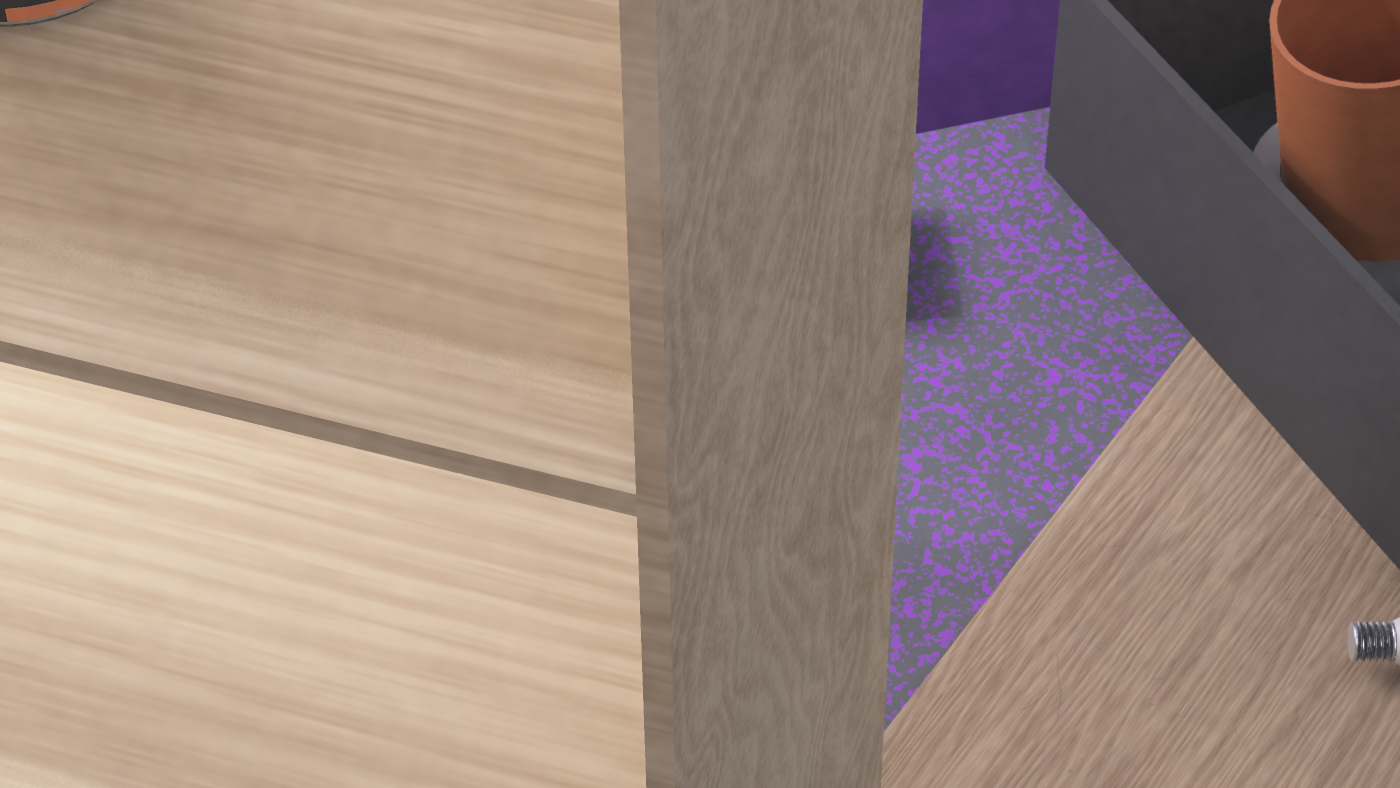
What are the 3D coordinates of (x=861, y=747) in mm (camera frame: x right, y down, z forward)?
(57, 125, 1133)

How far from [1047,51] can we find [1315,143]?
428mm

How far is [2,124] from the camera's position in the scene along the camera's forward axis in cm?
85.5

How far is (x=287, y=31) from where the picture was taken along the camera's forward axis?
2.888ft

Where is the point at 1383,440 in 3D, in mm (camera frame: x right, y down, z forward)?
(284, 19, 1329)

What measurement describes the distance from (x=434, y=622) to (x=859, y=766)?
186 mm

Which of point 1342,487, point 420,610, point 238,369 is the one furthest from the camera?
point 1342,487

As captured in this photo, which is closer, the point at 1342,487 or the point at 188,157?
the point at 188,157

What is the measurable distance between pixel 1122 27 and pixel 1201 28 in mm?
104

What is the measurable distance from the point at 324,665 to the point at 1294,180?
566mm

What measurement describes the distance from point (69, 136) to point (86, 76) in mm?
24

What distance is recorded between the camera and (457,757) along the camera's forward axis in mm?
996

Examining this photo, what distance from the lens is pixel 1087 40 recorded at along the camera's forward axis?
4.742 feet

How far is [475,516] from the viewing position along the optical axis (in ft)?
3.494

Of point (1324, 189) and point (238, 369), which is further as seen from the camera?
point (1324, 189)

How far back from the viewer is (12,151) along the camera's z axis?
0.847 meters

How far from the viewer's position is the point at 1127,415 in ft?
4.664

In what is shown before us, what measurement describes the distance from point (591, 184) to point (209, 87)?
0.366 feet

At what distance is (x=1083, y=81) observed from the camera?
1463 millimetres

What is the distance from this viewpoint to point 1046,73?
1.790 meters

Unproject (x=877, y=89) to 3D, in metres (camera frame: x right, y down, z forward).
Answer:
(0.049, -0.085, 0.891)

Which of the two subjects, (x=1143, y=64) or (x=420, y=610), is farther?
(x=1143, y=64)

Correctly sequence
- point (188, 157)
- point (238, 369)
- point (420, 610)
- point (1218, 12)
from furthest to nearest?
1. point (1218, 12)
2. point (420, 610)
3. point (188, 157)
4. point (238, 369)
